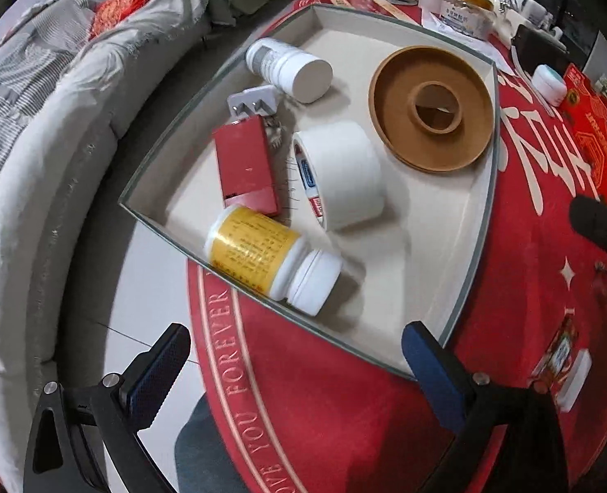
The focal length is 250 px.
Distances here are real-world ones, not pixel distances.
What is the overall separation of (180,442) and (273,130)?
0.879ft

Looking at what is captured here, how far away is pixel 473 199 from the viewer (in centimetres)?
13.0

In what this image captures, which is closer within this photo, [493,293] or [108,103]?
[493,293]

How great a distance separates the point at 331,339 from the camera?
10.0cm

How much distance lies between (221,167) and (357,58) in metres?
0.169

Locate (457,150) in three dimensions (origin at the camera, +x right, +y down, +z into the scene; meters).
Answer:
(0.096, -0.060, 0.128)

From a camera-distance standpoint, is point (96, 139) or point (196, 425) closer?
point (196, 425)

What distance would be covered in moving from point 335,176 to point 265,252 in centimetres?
4.4

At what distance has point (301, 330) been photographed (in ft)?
0.436

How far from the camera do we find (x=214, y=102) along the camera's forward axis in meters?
0.167

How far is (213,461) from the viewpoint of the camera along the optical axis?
0.126m

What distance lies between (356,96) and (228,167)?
114 millimetres

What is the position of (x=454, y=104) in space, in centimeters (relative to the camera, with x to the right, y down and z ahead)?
(8.9, -8.4, 11.1)

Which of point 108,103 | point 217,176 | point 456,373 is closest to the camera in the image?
point 456,373

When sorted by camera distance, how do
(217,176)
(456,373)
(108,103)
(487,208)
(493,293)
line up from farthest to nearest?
(108,103), (217,176), (493,293), (487,208), (456,373)

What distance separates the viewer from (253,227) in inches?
4.37

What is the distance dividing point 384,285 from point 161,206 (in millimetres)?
161

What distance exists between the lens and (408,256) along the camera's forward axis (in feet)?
0.438

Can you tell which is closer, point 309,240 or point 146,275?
point 309,240

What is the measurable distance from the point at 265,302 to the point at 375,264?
64 millimetres

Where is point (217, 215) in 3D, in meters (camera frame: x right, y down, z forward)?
(-0.056, -0.021, 0.157)

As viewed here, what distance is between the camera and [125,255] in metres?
0.644

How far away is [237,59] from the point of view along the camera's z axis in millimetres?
160
